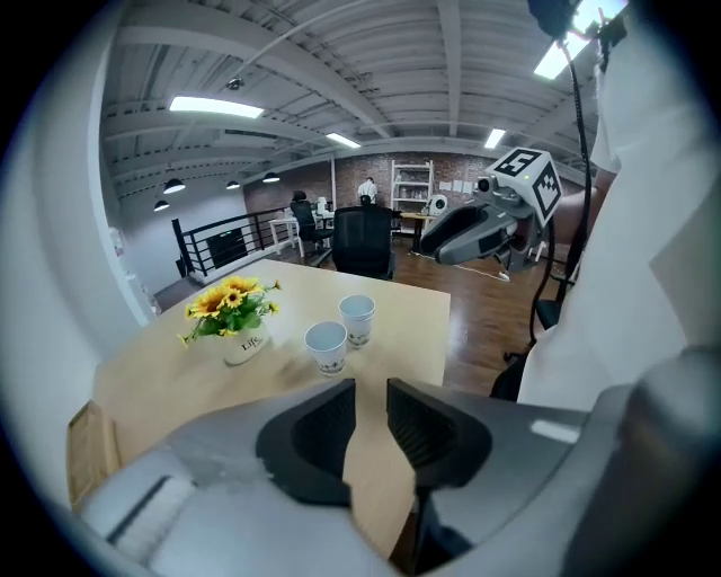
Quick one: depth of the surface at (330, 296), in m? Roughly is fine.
0.6
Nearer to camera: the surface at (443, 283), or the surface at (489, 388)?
surface at (489, 388)
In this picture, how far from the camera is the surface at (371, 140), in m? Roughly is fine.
3.3
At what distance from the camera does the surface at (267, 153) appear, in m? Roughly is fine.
3.3
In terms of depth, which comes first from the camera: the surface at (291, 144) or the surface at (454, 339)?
surface at (454, 339)
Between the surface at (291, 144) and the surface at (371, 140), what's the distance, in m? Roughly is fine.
1.9
